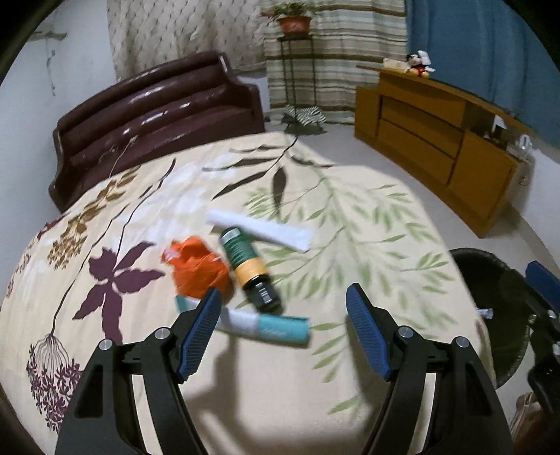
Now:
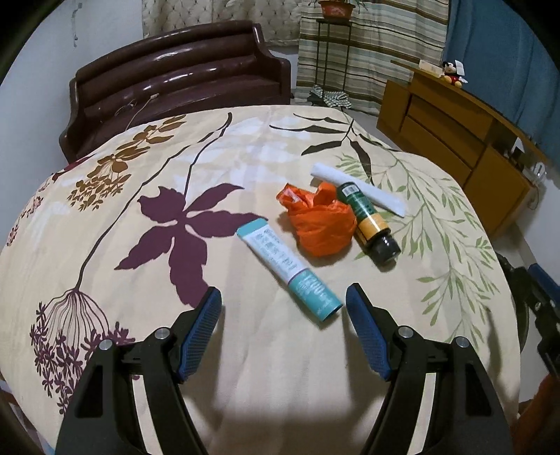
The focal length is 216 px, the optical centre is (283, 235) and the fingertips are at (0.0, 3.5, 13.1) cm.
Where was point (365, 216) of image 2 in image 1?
[239, 263]
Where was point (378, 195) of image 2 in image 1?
[274, 231]
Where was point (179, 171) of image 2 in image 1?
[116, 232]
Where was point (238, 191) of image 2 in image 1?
[149, 248]
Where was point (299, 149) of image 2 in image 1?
[213, 193]
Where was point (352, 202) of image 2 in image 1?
[229, 249]
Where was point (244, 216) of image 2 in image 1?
[149, 273]
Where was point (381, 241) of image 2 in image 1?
[255, 289]
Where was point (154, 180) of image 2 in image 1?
[100, 242]
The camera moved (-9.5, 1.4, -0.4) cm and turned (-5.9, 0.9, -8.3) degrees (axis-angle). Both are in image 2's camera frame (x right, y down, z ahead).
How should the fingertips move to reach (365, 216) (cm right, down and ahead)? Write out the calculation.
In image 1: (239, 263)
Lens distortion: small
Without the rotation = (239, 263) rotated by (5.9, -0.9, 8.3) degrees = (234, 234)
Disparity in x = 234 − 365 = -131 px
Pixels from centre = 234 − 283 = -49 px
Depth = (focal length × move right − pixels from centre × move ahead) / disparity = (216 × (-9.5) − (-49) × (-0.4)) / (-131) = (-2052 − 19.6) / (-131) = -2071.6 / (-131) = 15.8 cm
Right of the camera ≈ 6.4 cm
Down from the camera ≈ -1.5 cm
From the fingertips = (right, down, depth) − fingertips = (6.4, -1.5, 15.8) − (0.0, 3.5, 13.1) = (6.4, -5.0, 2.7) cm
If I closed now, would that point be between the fingertips? no
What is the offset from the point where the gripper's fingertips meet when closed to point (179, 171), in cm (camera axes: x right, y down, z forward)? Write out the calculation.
In image 1: (116, 232)
Lens distortion: too large to triangulate
Depth by eye ≈ 21.0 cm
Right of the camera ≈ -11.4 cm
Down from the camera ≈ -7.1 cm
From the fingertips = (right, down, depth) − fingertips = (-11.4, -7.1, 21.0) − (0.0, 3.5, 13.1) = (-11.4, -10.6, 7.9) cm
If I closed now, would that point be between the fingertips? no
